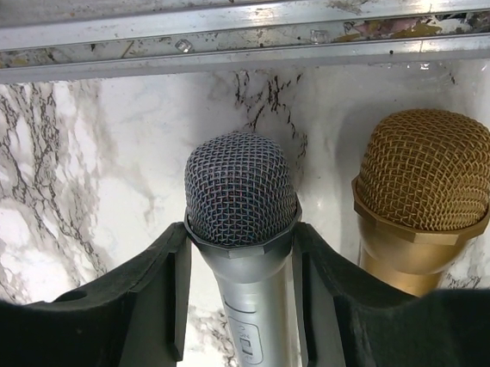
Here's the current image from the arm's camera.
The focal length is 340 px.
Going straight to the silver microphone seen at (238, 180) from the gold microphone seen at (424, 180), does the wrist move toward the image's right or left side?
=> Left
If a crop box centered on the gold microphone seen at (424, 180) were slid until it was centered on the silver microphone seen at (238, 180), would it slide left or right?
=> Left
